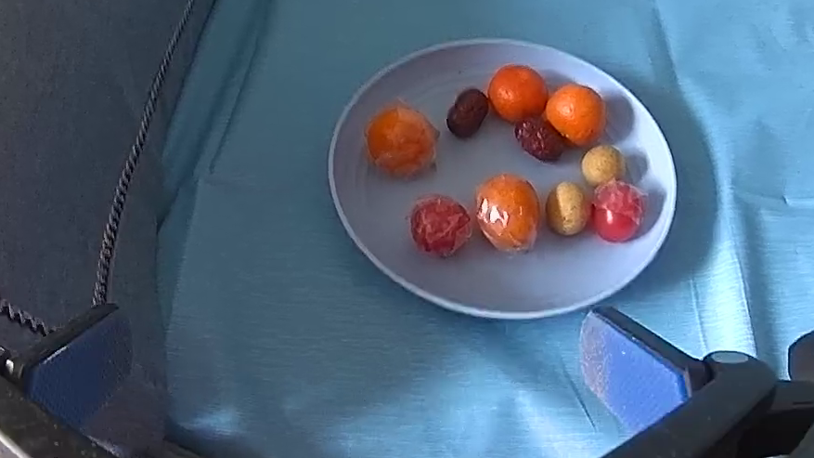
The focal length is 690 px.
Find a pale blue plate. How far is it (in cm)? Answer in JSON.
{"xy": [568, 272], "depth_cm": 34.6}
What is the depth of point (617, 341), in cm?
12.1
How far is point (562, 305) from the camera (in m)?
0.330
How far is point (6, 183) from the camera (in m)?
0.268
